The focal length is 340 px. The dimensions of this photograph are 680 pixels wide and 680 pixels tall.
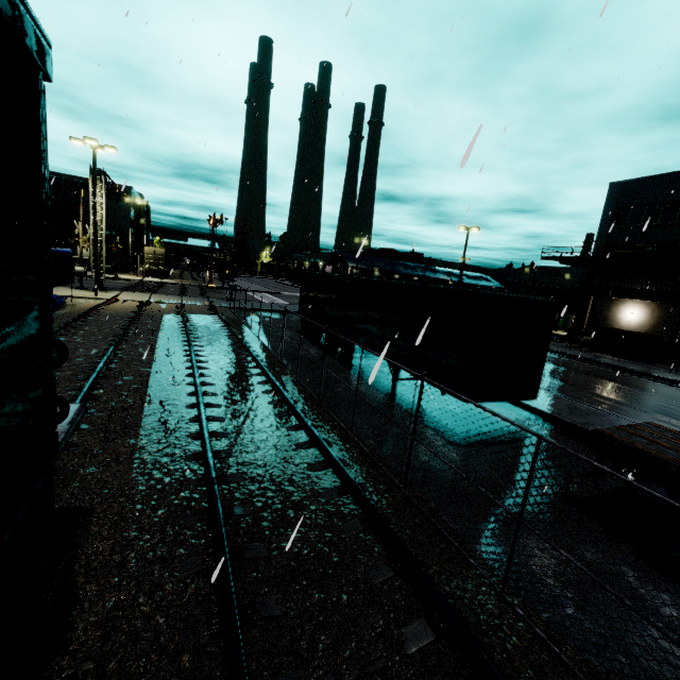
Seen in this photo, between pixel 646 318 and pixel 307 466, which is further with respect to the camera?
pixel 646 318

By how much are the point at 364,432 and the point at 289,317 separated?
20.8m

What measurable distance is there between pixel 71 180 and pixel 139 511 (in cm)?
8223

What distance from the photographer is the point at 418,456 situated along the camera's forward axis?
7746mm

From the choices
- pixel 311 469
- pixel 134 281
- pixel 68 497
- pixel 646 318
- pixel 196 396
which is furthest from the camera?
pixel 134 281

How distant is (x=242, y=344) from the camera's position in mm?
14367

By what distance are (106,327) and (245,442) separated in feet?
38.8

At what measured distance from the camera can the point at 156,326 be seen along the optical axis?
655 inches

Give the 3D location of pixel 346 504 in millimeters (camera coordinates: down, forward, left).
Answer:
(2540, 5262, -107)

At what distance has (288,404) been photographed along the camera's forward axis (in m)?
8.63

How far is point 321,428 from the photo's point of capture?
7680 mm

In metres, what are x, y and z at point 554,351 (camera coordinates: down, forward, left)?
(0.81, 24.80, -15.61)

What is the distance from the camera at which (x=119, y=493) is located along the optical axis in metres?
5.03

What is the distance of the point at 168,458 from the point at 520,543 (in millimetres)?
5943

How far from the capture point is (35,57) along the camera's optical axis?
92.8 inches

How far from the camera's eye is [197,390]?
880 cm

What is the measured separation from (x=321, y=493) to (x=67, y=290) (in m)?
28.2

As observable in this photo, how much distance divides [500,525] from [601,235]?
1456 inches

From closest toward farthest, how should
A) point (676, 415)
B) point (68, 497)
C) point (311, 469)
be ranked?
point (68, 497) < point (311, 469) < point (676, 415)

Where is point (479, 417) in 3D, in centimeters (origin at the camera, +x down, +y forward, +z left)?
(248, 1095, -450)

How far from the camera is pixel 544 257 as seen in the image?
34125 millimetres

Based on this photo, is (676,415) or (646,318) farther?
(646,318)

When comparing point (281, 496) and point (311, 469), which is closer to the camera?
point (281, 496)
